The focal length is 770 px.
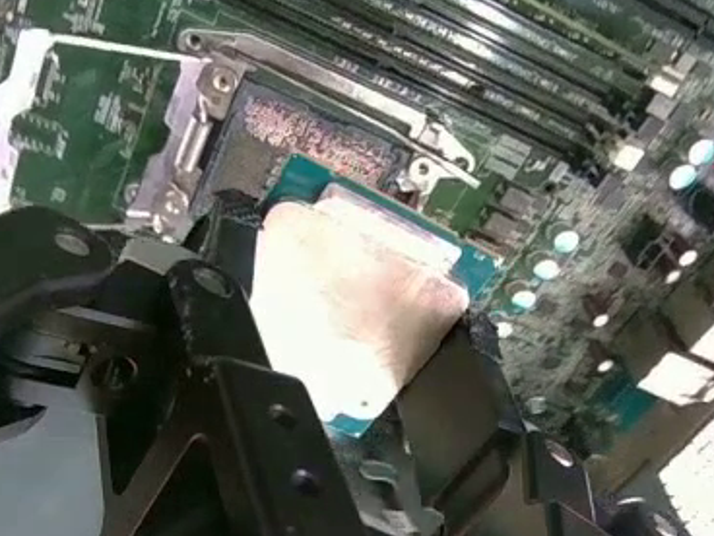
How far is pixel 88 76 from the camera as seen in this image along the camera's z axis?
24.2cm

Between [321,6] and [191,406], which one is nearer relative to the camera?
[191,406]

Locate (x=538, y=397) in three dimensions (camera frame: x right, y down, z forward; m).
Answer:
(0.073, 0.053, 0.316)

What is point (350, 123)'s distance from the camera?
25.1 centimetres

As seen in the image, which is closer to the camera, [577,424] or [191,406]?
[191,406]

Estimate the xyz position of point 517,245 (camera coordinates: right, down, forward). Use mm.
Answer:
(56, -7, 280)

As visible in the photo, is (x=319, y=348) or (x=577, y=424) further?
(x=577, y=424)

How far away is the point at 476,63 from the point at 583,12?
33mm

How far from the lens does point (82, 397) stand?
0.326ft

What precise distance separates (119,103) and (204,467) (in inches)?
7.40

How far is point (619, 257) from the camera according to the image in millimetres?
285

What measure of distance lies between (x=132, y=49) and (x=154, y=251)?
0.451 ft

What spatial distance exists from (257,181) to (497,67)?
3.29 inches

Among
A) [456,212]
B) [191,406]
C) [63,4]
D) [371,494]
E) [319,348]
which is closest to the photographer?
[191,406]

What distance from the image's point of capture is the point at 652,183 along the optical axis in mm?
270

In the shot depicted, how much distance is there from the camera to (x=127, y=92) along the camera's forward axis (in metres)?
0.245

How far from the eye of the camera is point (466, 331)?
147 millimetres

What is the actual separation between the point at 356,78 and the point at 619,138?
3.25 inches

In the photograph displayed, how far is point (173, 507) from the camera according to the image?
88 mm

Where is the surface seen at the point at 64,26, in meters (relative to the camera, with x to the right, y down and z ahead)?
(-0.089, -0.074, 0.234)

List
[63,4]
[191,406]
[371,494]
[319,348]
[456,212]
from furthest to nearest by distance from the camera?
[371,494] > [456,212] > [63,4] > [319,348] > [191,406]

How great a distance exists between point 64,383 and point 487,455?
0.067 m

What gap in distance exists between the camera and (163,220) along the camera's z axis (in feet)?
0.860
